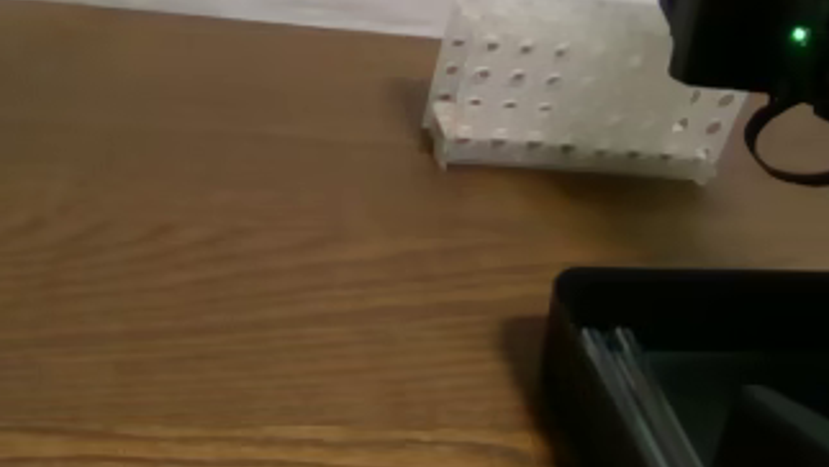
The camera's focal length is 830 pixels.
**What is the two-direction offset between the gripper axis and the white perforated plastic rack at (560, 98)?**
Right by 126 millimetres; down by 129 millimetres

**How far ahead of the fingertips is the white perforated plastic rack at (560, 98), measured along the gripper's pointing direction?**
385 millimetres

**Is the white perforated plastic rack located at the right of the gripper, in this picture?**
Yes

